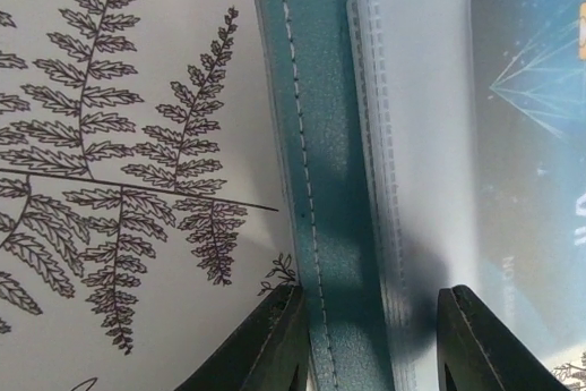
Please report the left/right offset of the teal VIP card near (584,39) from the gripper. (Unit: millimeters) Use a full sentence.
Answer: Lining my fingers up with the teal VIP card near (584,39) takes a sideways move of 40 millimeters to the right.
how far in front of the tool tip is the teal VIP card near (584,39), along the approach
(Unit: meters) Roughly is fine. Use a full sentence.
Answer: The approach-axis offset between the TCP and the teal VIP card near (584,39) is 0.02 meters.
